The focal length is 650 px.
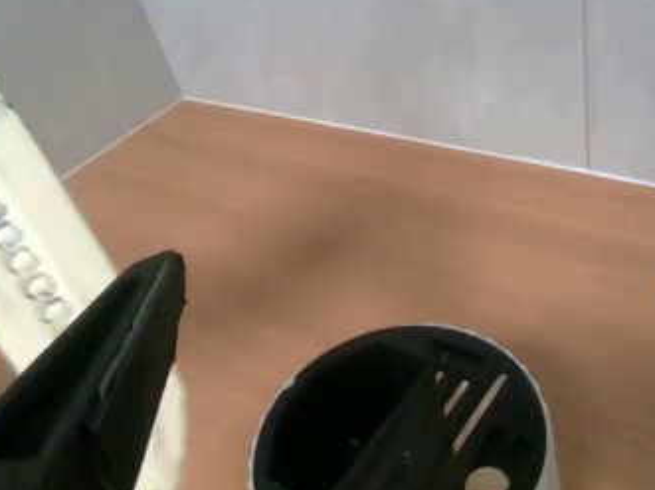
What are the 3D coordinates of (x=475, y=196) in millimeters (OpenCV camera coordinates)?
(181, -59, 780)

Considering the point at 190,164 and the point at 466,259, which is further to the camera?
the point at 190,164

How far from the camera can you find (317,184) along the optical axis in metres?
0.904

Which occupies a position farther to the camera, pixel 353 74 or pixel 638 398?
pixel 353 74

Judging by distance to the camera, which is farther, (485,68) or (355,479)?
(485,68)

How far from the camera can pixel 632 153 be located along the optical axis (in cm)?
68.0

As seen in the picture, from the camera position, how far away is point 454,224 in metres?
0.757

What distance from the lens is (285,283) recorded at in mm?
767

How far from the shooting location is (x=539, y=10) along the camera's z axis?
651mm

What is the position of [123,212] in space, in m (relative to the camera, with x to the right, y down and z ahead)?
(-0.308, -0.048, 1.023)

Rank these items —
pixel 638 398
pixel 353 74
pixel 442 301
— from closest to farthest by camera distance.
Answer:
pixel 638 398
pixel 442 301
pixel 353 74

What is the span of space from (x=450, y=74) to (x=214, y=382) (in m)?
0.448

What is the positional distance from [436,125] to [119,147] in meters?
0.586

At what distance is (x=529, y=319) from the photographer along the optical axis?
613 millimetres

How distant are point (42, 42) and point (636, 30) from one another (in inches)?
33.42

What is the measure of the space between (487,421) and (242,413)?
0.372 meters

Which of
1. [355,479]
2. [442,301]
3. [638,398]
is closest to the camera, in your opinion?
[355,479]

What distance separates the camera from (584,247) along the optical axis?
663 mm

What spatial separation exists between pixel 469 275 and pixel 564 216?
0.132m

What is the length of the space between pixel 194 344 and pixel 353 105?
16.37 inches

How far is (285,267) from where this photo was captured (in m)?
0.791

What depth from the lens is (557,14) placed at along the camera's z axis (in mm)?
640

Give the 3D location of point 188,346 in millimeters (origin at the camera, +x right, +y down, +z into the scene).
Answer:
(-152, 114, 729)
